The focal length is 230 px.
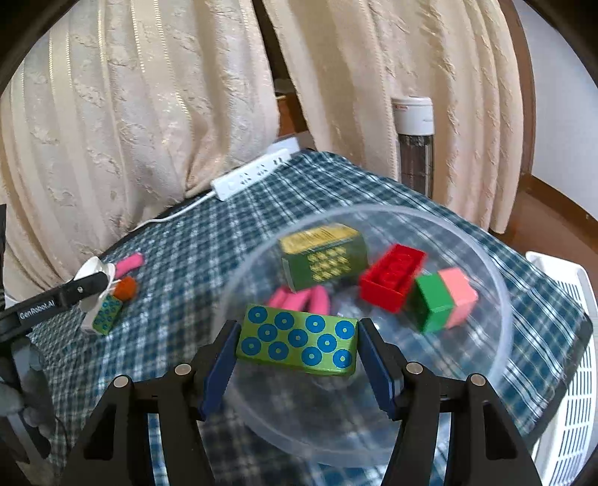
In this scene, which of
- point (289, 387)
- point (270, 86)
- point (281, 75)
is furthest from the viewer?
point (281, 75)

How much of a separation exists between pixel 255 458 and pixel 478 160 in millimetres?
1196

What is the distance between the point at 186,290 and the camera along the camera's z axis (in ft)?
0.842

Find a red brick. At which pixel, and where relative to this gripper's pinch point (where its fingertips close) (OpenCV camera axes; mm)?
(392, 276), offset (67, -26, 31)

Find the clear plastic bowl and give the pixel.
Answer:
(486, 262)

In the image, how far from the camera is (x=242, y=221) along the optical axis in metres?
0.346

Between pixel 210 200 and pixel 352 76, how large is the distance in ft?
1.391

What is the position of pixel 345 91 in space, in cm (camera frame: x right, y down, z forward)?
(10.3, -39.5, 41.8)

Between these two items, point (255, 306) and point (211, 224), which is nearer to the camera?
point (255, 306)

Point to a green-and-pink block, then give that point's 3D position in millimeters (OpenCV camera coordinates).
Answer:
(443, 301), at (93, 25, 129)

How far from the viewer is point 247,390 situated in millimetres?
138

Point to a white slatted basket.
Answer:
(577, 392)

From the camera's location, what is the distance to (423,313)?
0.459 ft

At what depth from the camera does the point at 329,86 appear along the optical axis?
436mm

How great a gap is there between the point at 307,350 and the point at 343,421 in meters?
0.065

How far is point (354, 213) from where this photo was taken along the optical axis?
9.11 inches

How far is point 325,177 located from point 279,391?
0.350 m

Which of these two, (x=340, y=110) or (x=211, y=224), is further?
(x=340, y=110)

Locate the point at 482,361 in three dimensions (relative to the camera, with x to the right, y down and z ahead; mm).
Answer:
(128, 70, 113)

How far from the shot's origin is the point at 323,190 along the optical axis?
351 mm

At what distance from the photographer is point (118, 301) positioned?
0.265 m
